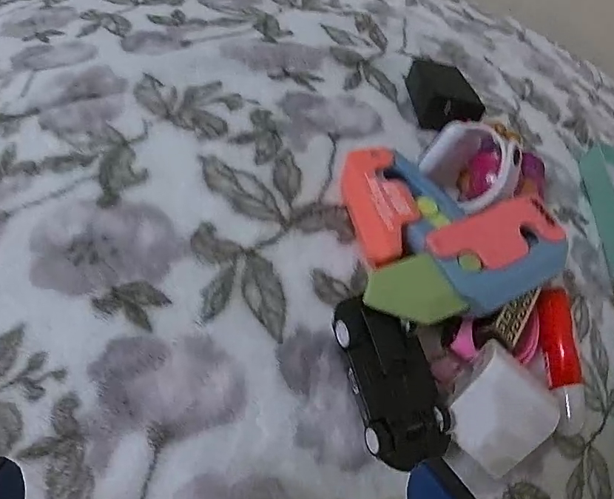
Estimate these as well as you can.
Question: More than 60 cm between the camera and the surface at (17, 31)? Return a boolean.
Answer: false

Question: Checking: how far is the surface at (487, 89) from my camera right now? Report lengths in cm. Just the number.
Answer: 34.9

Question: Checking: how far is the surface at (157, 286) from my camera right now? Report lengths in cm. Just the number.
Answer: 19.9

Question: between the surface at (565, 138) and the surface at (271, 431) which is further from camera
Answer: surface at (565, 138)

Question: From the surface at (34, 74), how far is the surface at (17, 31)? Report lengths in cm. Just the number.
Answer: 9.0

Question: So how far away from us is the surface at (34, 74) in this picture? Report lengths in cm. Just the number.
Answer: 27.2

